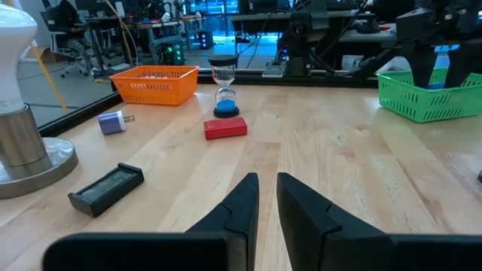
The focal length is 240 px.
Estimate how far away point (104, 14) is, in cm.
353.3
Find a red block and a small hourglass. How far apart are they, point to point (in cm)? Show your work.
Red block: pixel (224, 127), depth ≈ 35.0 cm
Small hourglass: pixel (223, 62), depth ≈ 37.9 cm
Difference in the image plane ≈ 10.2 cm
Depth difference = 37.9 − 35.0 = 2.9 cm
Straight-line distance = √(difference in the image plane² + depth difference²) = √(10.2² + 2.9²) = 10.6 cm
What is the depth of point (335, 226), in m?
0.061
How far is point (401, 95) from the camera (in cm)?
38.4
